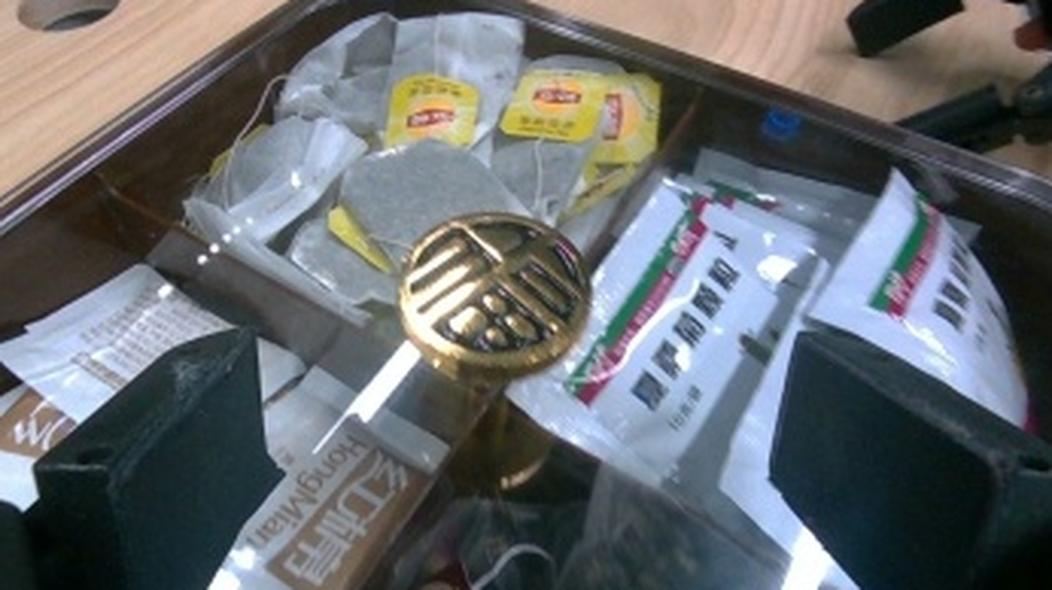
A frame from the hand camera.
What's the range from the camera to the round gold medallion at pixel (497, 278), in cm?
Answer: 11.1 cm
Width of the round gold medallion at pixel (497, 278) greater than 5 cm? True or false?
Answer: False
